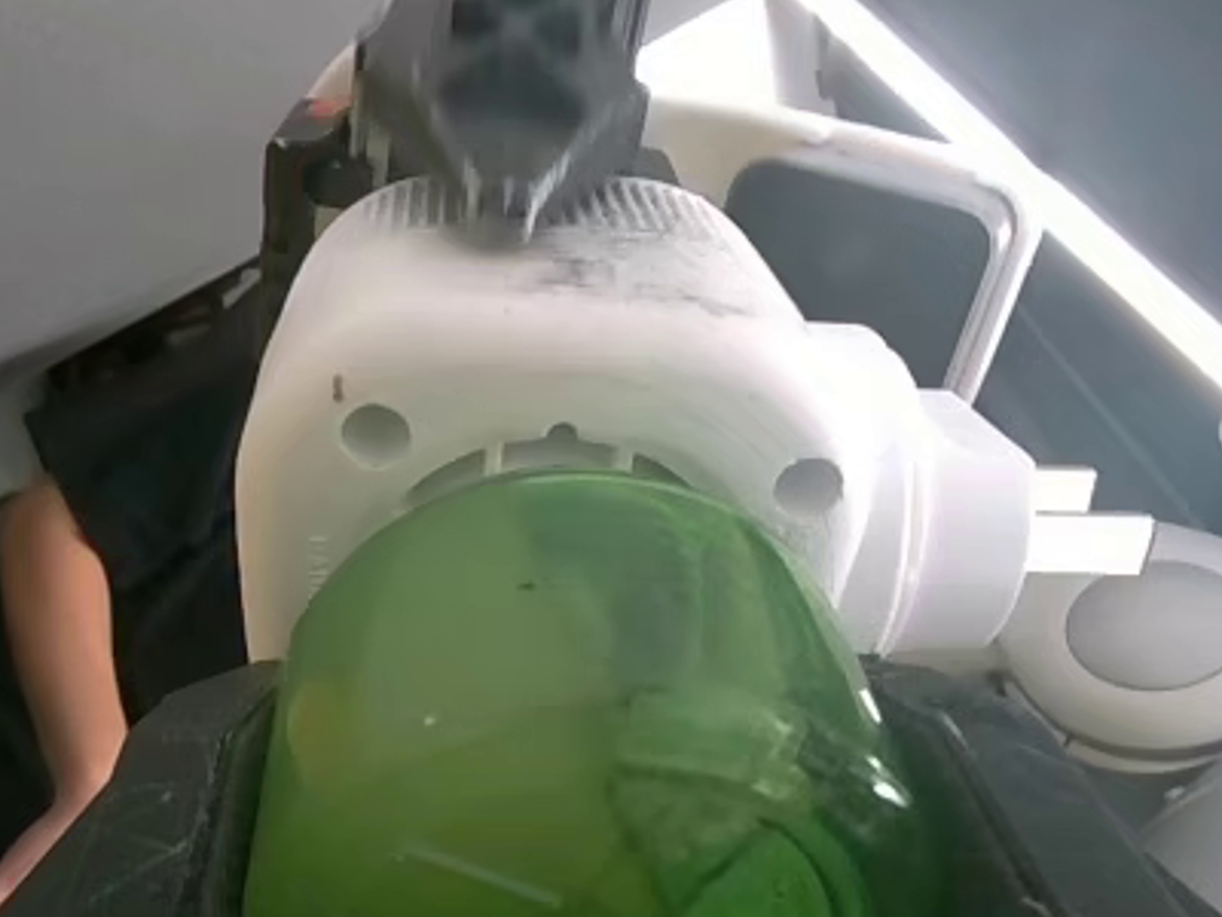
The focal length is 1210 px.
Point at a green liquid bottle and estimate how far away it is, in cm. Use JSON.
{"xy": [588, 897], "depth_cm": 6.9}
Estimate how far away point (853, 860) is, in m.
0.069
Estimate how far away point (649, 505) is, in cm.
8.1
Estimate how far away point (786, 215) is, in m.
0.177
